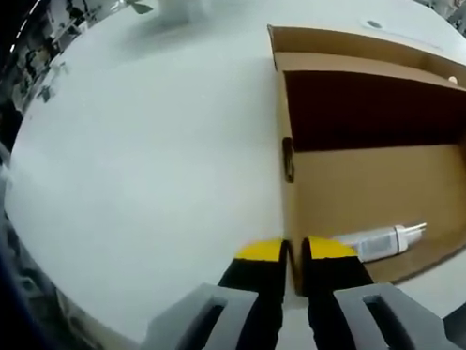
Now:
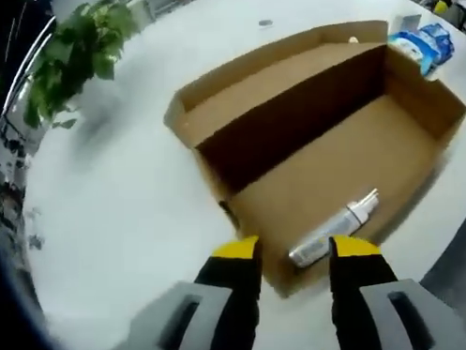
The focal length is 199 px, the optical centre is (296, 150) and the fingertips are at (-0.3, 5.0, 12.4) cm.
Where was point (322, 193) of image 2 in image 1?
[373, 201]
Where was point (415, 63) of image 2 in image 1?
out of view
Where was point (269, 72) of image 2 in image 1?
[367, 62]
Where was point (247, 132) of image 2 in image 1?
[337, 93]
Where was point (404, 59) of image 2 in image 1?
out of view
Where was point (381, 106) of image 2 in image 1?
[449, 154]
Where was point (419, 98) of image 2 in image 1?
out of view
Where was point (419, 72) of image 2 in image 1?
out of view
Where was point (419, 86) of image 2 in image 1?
out of view
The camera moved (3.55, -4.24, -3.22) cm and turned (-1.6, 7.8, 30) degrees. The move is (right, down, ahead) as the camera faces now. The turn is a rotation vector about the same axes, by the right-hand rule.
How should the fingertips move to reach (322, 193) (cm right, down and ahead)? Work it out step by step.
Same point in image 1: (373, 201)
Lens distortion: too large to triangulate
Estimated depth ≈ 23.2 cm
Right of the camera ≈ 3.2 cm
Down from the camera ≈ 5.2 cm
Offset = (right, down, depth) − fingertips = (3.2, 5.2, 23.2) − (-0.3, 5.0, 12.4) = (3.5, 0.2, 10.8) cm
If I closed now, would that point be between the fingertips? no
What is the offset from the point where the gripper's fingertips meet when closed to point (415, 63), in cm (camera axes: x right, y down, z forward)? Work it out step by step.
Same point in image 1: out of view, so can't triangulate
Estimated depth ≈ 21.8 cm
Right of the camera ≈ 16.5 cm
Down from the camera ≈ -12.0 cm
Offset = (right, down, depth) − fingertips = (16.5, -12.0, 21.8) − (-0.3, 5.0, 12.4) = (16.8, -17.0, 9.4) cm
If I closed now, would that point be between the fingertips? no
